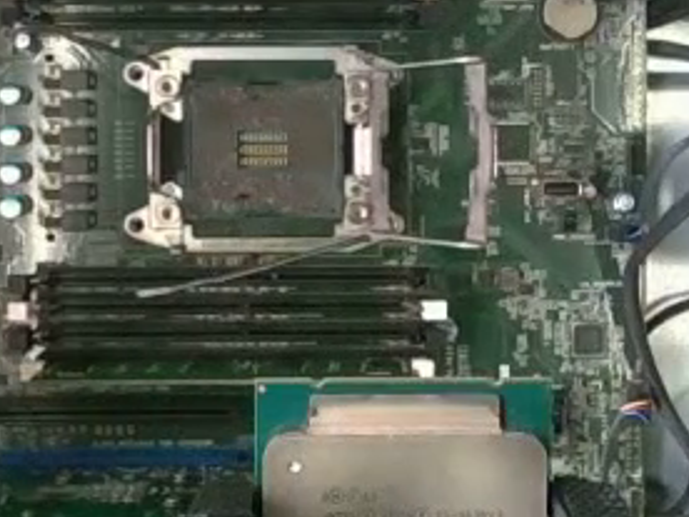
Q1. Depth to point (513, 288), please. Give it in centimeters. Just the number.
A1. 37.7

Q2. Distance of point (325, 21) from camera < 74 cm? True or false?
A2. True.

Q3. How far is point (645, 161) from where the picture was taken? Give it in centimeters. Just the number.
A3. 37.3

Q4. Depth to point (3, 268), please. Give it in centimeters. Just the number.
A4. 37.1

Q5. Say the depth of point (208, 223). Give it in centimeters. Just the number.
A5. 36.9

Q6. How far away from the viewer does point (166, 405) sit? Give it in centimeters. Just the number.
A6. 37.7

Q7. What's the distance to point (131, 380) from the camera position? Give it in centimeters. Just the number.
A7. 37.6

